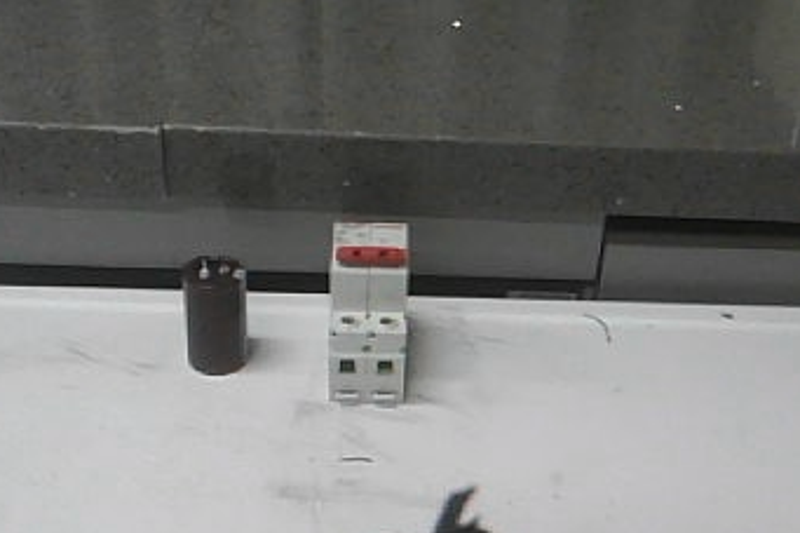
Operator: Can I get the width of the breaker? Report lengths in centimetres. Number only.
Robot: 3.3
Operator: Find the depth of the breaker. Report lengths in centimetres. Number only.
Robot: 51.5
